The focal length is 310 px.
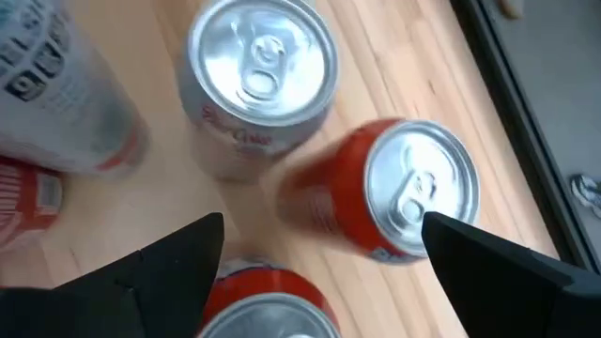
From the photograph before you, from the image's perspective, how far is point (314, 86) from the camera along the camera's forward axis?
0.116 metres

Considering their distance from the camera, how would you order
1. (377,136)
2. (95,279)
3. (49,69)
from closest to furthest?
(95,279)
(49,69)
(377,136)

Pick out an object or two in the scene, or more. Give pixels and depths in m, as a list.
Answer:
- red can [394, 192]: 0.120 m

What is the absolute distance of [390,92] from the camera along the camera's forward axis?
0.270 m

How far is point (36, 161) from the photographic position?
0.127 m

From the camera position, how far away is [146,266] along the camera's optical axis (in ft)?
0.216

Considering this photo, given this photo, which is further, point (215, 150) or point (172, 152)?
point (172, 152)

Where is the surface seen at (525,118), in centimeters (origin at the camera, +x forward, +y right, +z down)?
(29.4, 22.4, -5.0)

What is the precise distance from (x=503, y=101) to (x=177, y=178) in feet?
1.022

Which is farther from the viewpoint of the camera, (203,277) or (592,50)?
(592,50)

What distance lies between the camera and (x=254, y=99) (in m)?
0.109

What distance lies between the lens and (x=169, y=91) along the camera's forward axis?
0.702 ft

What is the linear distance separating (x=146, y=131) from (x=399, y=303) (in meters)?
0.232

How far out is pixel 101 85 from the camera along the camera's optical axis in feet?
0.377

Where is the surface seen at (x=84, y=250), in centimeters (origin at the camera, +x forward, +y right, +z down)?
(18.6, -13.2, 5.0)

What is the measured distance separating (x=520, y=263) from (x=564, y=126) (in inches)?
12.99

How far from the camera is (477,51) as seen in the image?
30.1 cm

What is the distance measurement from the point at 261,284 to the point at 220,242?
0.071 ft
